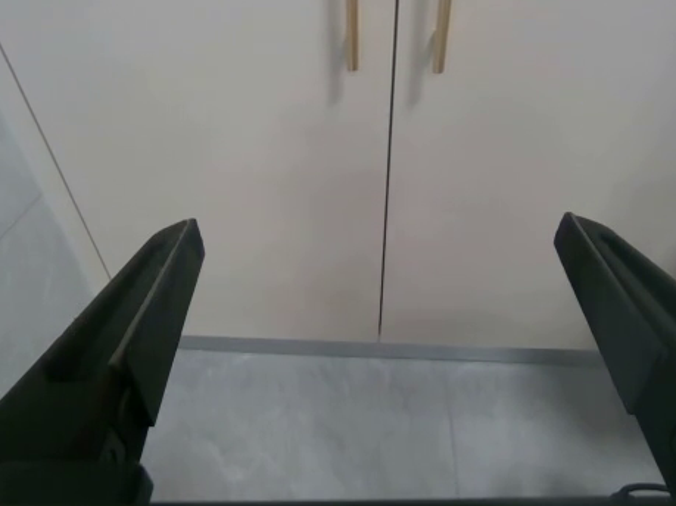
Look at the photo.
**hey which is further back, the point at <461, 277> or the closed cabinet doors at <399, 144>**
the point at <461, 277>

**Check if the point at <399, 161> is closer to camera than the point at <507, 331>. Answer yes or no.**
yes

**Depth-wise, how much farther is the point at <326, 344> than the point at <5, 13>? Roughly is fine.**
44 cm

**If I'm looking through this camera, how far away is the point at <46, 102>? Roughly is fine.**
55 cm

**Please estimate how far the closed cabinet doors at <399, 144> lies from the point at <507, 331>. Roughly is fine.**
39 cm

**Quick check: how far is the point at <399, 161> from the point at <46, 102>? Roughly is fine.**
41 cm

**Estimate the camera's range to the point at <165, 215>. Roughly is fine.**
65 cm

